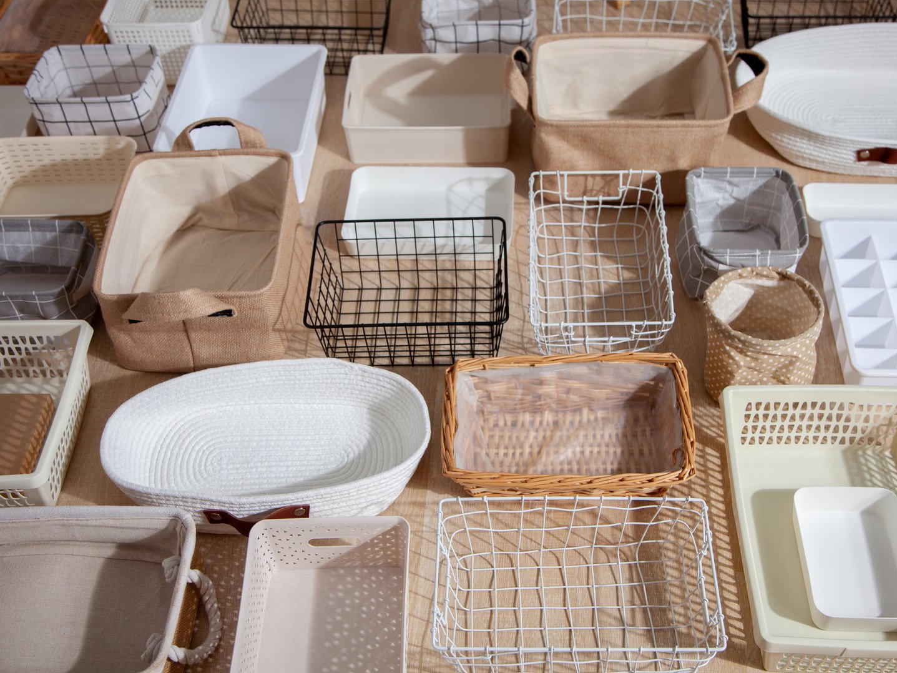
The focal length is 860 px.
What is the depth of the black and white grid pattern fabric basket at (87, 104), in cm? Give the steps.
Opposite edges: (24, 94), (168, 94)
Actual size ≈ 33.9 cm
Size in pixels = 168 − 24 = 144 px
Depth = focal length × actual size ÷ size in pixels = 860 × 33.9 ÷ 144 = 202.5 cm
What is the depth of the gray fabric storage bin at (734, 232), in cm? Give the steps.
Opposite edges: (676, 235), (809, 235)
Actual size ≈ 27.7 cm
Size in pixels = 809 − 676 = 133 px
Depth = focal length × actual size ÷ size in pixels = 860 × 27.7 ÷ 133 = 179.1 cm
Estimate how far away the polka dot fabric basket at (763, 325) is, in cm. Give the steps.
Opposite edges: (763, 267), (763, 385)
Actual size ≈ 21.5 cm
Size in pixels = 385 − 267 = 118 px
Depth = focal length × actual size ÷ size in pixels = 860 × 21.5 ÷ 118 = 156.7 cm
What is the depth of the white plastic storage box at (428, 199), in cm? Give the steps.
Opposite edges: (345, 209), (513, 214)
Actual size ≈ 38.4 cm
Size in pixels = √((513 − 345)² + (214 − 209)²) = 168 px
Depth = focal length × actual size ÷ size in pixels = 860 × 38.4 ÷ 168 = 196.6 cm
